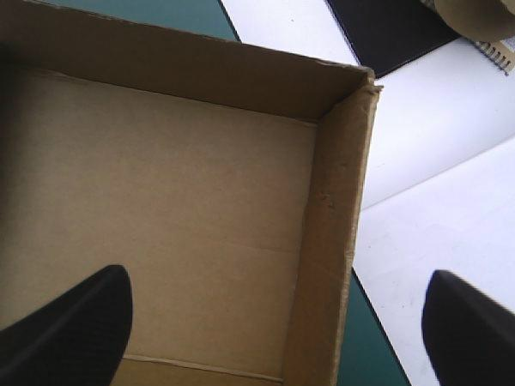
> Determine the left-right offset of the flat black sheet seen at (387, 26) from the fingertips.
Looks like 11.9 centimeters to the right.
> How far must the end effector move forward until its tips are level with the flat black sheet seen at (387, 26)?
38.3 centimeters or so.
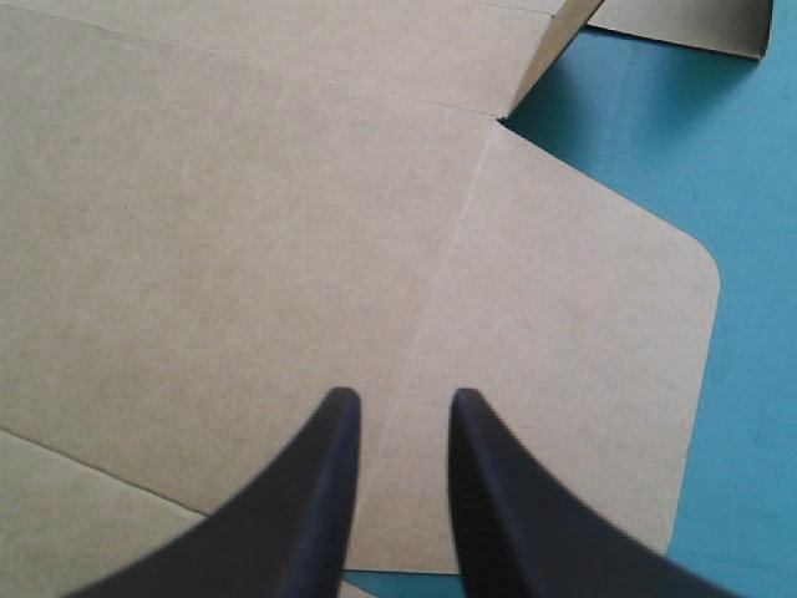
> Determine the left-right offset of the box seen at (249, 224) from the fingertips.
Looks like 6.6 centimeters to the left.
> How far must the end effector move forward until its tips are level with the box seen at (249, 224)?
15.4 centimeters or so.
